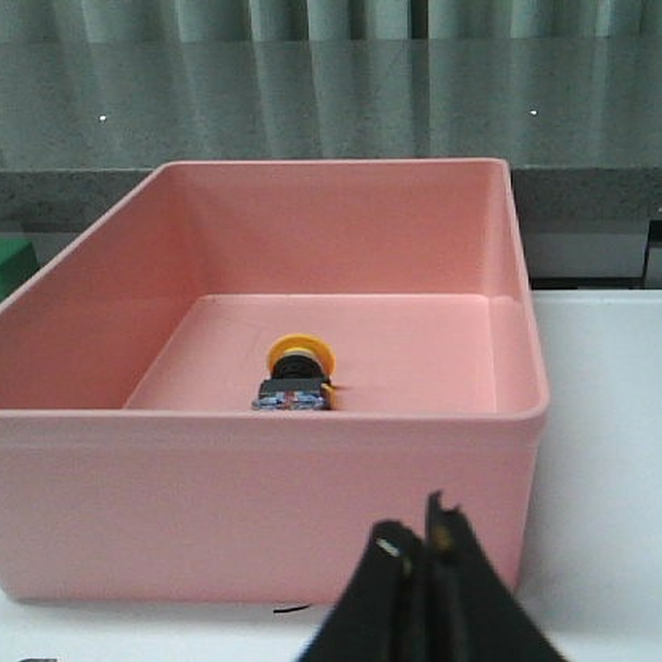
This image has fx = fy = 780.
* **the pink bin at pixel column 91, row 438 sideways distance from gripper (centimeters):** left 12
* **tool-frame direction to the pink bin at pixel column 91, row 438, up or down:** down
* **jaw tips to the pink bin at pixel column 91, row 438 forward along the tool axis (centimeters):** 16
